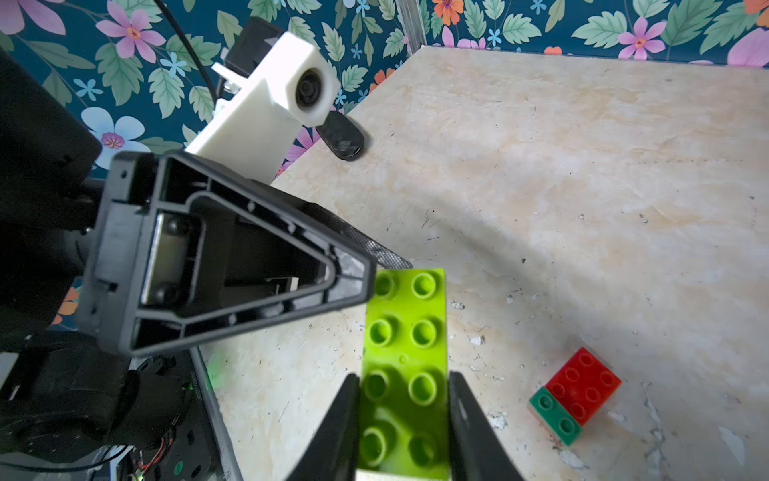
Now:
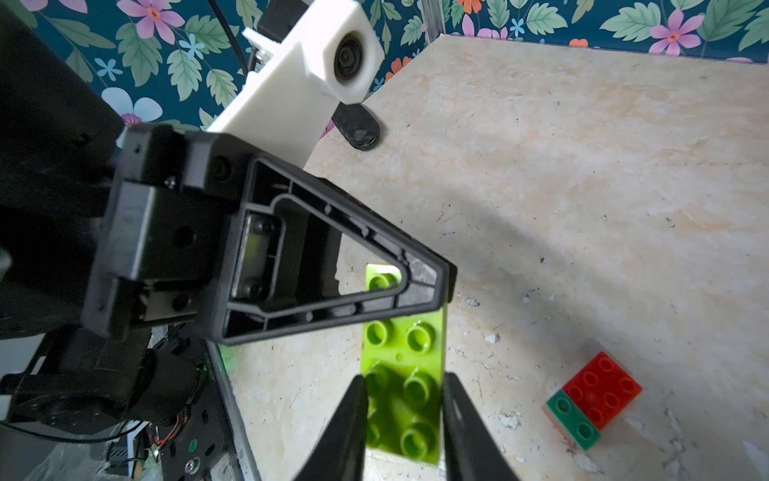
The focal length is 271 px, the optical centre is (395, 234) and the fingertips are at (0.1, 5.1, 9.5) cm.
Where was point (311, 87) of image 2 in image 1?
[276, 114]
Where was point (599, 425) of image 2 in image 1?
[581, 420]
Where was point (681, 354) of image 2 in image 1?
[658, 345]
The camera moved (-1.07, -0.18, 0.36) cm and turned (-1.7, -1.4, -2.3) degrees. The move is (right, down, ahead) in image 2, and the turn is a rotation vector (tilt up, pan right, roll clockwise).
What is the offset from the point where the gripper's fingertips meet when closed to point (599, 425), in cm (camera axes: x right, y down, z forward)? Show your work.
In image 1: (581, 420)
Lens distortion: small
Corrected for the turn = (581, 420) rotated by (1.7, 1.4, 2.3) degrees = (580, 419)
Parallax in x = 580 - 599 = -19 px
Pixels from centre = 580 - 395 = 185 px
Depth = (focal length · move right - pixels from centre · move ahead) / parallax = (271 · (-1.07) - 185 · 0.36) / (-19) = (-289.97 - 66.6) / (-19) = -356.57 / (-19) = 18.8 cm
Right of the camera ≈ 14.1 cm
Down from the camera ≈ 12.5 cm
Offset = (right, down, depth) - fingertips = (14.1, 12.5, 18.8) - (0.1, 5.1, 9.5) = (14.0, 7.4, 9.3) cm
Between the fingers? no
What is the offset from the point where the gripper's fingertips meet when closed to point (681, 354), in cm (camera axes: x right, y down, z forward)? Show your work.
In image 1: (658, 345)
Lens distortion: small
Corrected for the turn = (658, 345) rotated by (1.7, 1.4, 2.3) degrees = (663, 349)
Parallax in x = 663 - 681 = -18 px
Pixels from centre = 663 - 395 = 268 px
Depth = (focal length · move right - pixels from centre · move ahead) / parallax = (271 · (-1.07) - 268 · 0.36) / (-18) = (-289.97 - 96.48) / (-18) = -386.45 / (-18) = 21.5 cm
Right of the camera ≈ 22.8 cm
Down from the camera ≈ 8.9 cm
Offset = (right, down, depth) - fingertips = (22.8, 8.9, 21.5) - (0.1, 5.1, 9.5) = (22.7, 3.8, 12.0) cm
Between the fingers? no
